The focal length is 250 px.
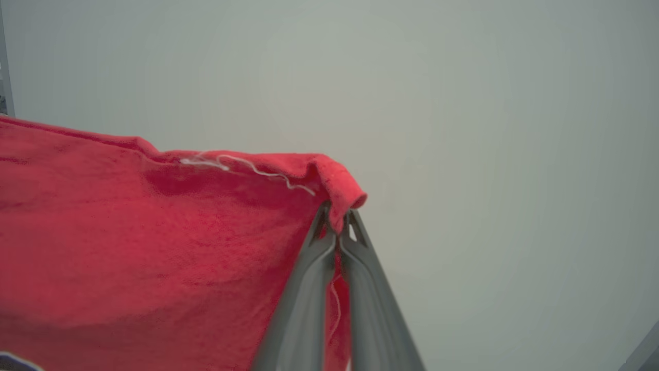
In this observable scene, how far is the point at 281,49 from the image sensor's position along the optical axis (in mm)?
426

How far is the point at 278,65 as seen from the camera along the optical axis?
427mm

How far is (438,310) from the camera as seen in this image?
0.401 metres

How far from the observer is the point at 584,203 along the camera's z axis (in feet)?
1.153

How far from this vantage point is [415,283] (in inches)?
15.93

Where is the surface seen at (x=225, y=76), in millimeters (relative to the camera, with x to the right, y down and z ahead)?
(-179, -189, 438)

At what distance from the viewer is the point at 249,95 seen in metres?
0.436

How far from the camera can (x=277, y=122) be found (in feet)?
1.420

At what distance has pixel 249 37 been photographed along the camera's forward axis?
1.411ft

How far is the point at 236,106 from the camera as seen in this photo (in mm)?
439

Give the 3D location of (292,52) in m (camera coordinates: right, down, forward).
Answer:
(-0.060, -0.223, 0.424)

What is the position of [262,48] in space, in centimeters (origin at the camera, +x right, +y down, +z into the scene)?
(-11.1, -23.2, 42.9)
